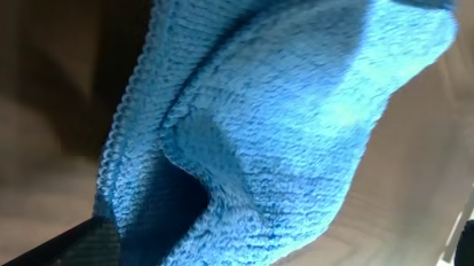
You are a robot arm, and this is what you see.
What translation, sideways and vertical only, points the jaws at the blue cloth at column 289, row 40 in cm? A rough figure will do. Use a full sentence. Before approaching the blue cloth at column 289, row 40, the arm must first move 0 cm right and 4 cm up.
How far must you still advance to be level with the blue cloth at column 289, row 40 in cm? A rough figure will do. Use a full sentence. Along the gripper's pointing direction, the blue cloth at column 289, row 40 lies ahead of the fingertips by 4 cm.
